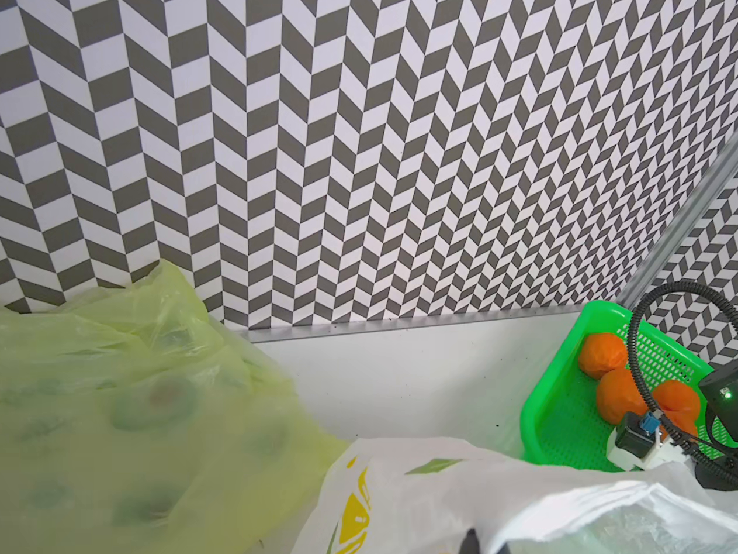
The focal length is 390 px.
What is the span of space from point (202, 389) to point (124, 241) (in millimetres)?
142

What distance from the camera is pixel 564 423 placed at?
478 millimetres

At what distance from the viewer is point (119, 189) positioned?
0.398 metres

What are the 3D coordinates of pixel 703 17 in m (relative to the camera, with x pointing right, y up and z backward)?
(0.396, 0.293, -0.422)

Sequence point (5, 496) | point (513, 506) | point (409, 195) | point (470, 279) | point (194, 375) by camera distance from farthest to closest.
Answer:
point (470, 279) > point (409, 195) > point (194, 375) > point (5, 496) > point (513, 506)

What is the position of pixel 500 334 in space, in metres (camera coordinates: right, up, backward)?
(0.218, -0.089, -0.611)

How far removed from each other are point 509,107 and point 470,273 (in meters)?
0.222

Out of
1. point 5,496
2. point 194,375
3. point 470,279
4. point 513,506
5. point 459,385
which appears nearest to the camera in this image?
point 513,506

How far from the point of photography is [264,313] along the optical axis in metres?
0.518

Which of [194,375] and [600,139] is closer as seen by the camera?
[194,375]

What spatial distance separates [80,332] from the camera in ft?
1.361

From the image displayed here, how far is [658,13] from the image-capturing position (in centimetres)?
40.7

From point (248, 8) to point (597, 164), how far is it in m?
0.440

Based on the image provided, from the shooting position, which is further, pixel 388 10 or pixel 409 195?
pixel 409 195

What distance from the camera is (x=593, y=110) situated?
0.461 metres

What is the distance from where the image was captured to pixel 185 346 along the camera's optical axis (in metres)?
0.428

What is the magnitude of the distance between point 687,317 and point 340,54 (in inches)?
29.46

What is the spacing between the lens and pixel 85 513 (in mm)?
340

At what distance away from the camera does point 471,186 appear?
0.483 meters

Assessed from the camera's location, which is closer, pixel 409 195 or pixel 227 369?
pixel 227 369

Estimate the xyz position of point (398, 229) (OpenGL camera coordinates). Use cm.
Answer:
(4.2, 5.2, -49.6)

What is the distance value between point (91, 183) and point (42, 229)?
0.057 metres

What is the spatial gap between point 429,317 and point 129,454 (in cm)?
38.3
